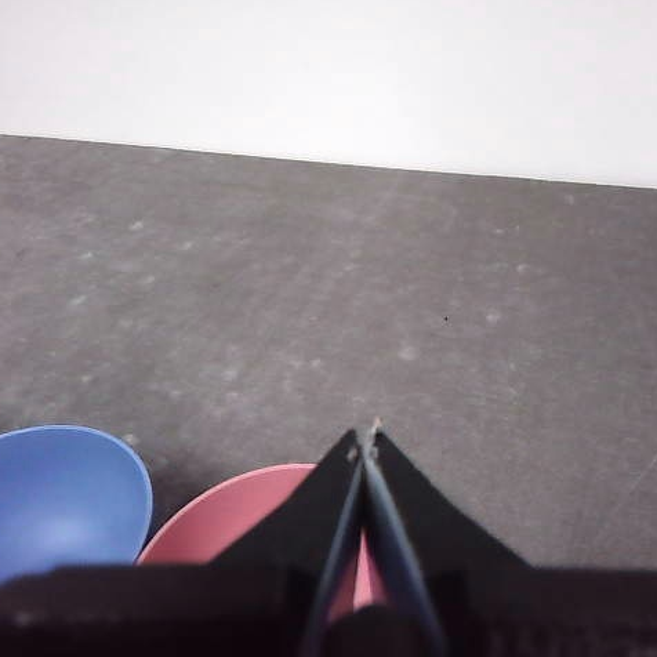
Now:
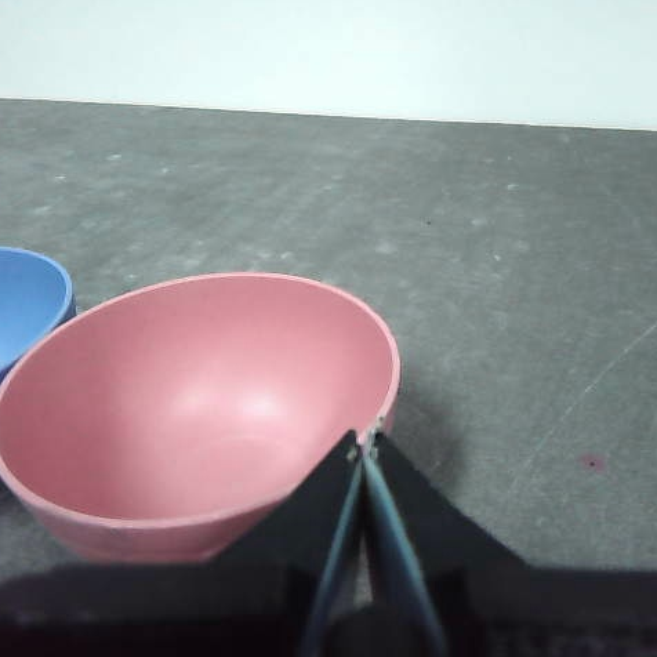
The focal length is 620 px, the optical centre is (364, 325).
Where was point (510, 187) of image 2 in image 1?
[520, 269]
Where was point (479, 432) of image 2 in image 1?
hidden
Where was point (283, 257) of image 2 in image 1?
[314, 366]
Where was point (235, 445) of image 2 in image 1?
hidden
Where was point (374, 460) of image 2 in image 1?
on the gripper
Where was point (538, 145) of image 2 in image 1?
[545, 209]
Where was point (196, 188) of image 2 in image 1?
[222, 270]
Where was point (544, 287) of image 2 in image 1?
[557, 407]
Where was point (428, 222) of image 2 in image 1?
[446, 319]
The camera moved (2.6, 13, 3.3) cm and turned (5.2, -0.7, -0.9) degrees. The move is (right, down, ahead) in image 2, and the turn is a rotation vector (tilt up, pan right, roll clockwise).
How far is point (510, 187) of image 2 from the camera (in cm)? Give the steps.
Match in image 1: (520, 269)
Lens distortion: small
With the camera's turn undone = (520, 269) rotated by (-5.2, 0.7, 0.9) degrees = (528, 328)
Parallax in y = 328 - 187 = 141 px
Pixels from centre = 328 - 325 = 3 px
Depth = (focal length × move down - pixels from centre × move ahead) / parallax = (620 × 13 - 3 × 3.3) / 141 = (8060 - 9.9) / 141 = 8050.1 / 141 = 57.1 cm
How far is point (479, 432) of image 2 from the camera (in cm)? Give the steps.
Match in image 1: hidden, so can't triangulate
Estimated depth ≈ 30.8 cm
